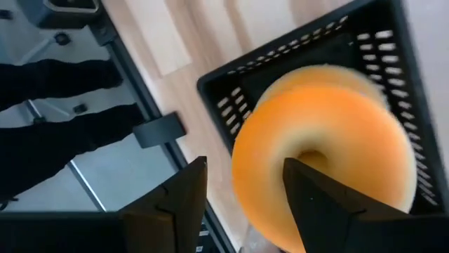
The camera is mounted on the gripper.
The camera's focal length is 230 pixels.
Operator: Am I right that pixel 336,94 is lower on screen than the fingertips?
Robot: No.
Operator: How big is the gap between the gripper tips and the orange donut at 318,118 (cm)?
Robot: 3.9 cm.
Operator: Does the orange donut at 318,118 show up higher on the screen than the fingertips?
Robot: Yes.
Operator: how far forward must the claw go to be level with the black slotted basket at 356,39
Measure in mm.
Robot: 69 mm.
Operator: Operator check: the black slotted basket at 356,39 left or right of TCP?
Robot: Right.
